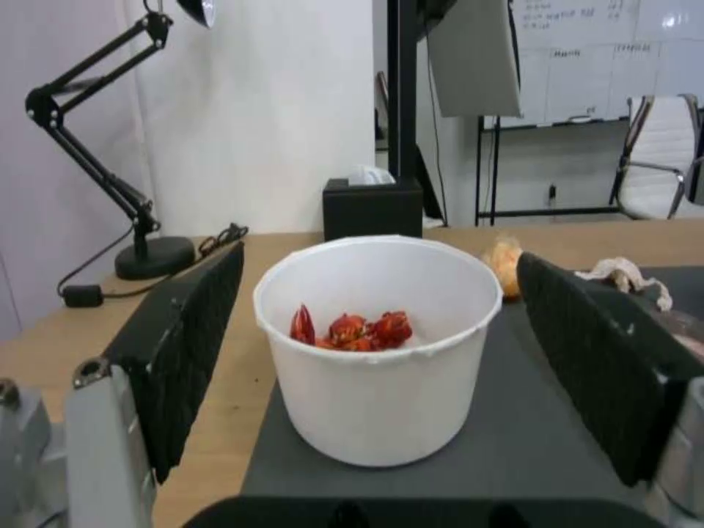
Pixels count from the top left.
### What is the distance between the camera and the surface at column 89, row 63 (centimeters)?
61.3 cm

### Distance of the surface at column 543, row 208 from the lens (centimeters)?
305.5 cm

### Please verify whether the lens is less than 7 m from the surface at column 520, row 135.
yep

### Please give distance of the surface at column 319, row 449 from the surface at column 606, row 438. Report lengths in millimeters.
248 mm

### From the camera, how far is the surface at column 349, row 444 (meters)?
0.282 m

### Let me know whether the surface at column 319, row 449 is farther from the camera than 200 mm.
yep

